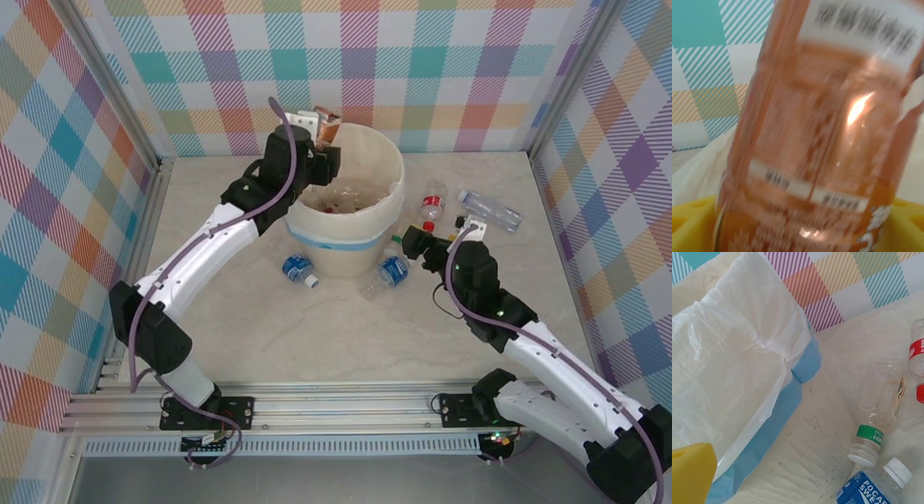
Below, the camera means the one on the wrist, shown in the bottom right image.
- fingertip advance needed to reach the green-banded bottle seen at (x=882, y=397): 20 centimetres
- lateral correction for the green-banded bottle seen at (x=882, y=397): right
